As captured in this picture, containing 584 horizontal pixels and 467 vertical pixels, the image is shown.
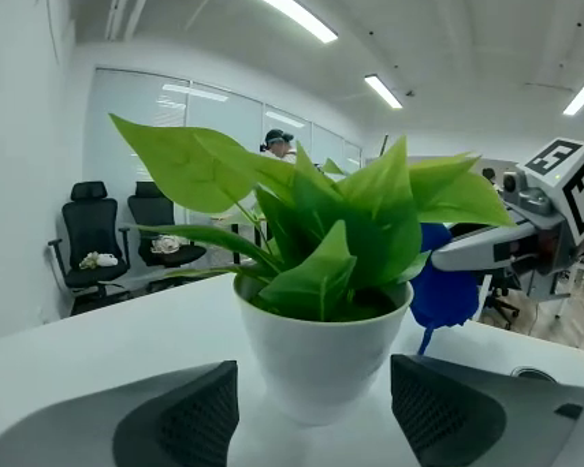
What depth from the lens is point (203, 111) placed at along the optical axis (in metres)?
2.310

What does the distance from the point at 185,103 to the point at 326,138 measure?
2.606 meters

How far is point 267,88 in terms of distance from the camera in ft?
9.288

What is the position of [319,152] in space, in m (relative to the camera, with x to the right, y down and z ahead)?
(0.493, -1.550, 3.814)

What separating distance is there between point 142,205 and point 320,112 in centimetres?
333.9

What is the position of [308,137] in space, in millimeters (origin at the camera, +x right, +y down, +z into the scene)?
(266, -1727, 3570)

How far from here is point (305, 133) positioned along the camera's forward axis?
350.4cm

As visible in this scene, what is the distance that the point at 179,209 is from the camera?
231.8cm

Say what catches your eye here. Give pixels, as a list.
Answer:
- white pot (319, 346)

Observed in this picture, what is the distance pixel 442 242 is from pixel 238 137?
2.980 m

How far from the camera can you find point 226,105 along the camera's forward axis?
8.169ft

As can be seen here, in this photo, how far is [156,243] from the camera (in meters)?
1.888

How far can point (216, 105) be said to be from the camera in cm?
240.9

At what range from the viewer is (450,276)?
140 mm
